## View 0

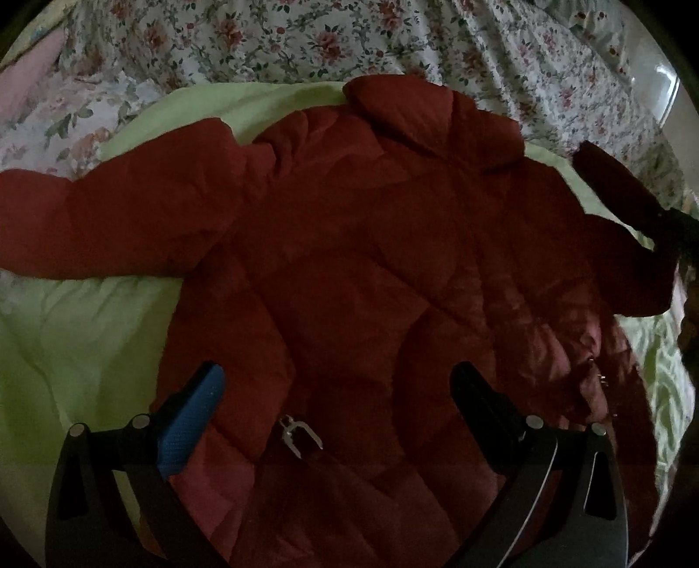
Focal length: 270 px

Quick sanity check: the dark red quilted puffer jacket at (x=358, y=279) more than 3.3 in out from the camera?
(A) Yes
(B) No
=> (A)
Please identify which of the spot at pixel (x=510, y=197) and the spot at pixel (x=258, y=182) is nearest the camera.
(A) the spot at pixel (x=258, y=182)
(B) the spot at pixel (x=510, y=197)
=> (A)
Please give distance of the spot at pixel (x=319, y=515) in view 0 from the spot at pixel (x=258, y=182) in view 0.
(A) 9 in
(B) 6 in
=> (A)
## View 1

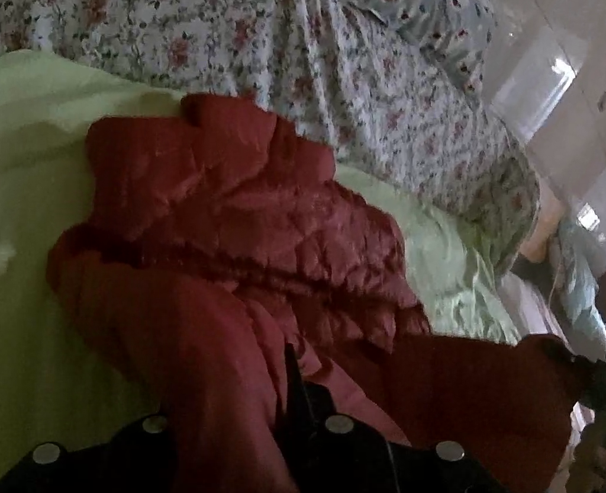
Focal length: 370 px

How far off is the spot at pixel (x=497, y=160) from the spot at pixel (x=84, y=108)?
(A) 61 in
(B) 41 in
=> (B)
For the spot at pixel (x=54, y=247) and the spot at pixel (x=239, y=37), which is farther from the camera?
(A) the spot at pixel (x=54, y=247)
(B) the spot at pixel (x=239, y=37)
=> (B)
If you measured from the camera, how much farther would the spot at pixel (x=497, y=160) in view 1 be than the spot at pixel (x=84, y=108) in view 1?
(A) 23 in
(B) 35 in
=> (A)
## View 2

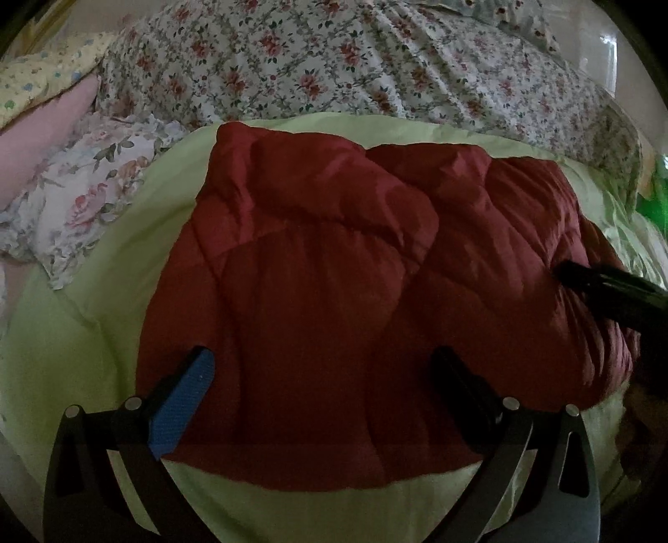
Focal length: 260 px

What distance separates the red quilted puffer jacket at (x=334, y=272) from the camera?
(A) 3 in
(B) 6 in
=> (B)
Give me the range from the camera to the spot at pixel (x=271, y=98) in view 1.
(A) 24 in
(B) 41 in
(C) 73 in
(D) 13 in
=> (A)
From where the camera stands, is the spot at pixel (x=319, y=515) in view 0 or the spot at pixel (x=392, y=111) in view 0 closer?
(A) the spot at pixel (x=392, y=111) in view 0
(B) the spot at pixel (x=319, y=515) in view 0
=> (B)
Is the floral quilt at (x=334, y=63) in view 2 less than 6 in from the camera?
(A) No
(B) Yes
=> (A)
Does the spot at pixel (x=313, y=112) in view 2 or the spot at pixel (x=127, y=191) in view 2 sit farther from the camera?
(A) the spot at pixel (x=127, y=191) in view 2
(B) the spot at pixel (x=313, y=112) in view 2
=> (B)
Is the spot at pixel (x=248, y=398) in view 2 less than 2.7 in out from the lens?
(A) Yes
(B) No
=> (B)
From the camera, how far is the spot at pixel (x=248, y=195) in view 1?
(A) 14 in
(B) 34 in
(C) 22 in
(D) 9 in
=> (A)
